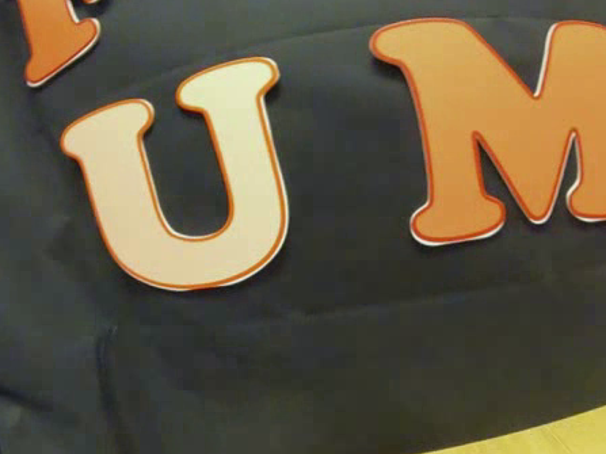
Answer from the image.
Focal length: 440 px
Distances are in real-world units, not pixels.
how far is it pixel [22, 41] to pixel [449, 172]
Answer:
734 mm
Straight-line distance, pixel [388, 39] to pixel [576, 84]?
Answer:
245 mm
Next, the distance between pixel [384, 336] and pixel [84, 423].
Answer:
504 mm
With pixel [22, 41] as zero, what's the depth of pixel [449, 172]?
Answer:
-102 mm
